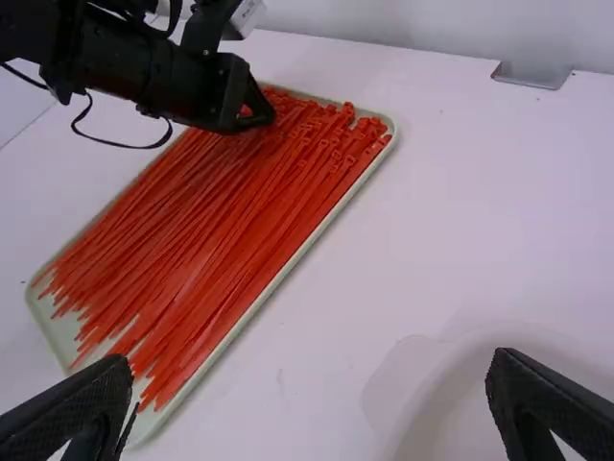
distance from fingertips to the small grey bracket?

I'd put it at 401 mm.

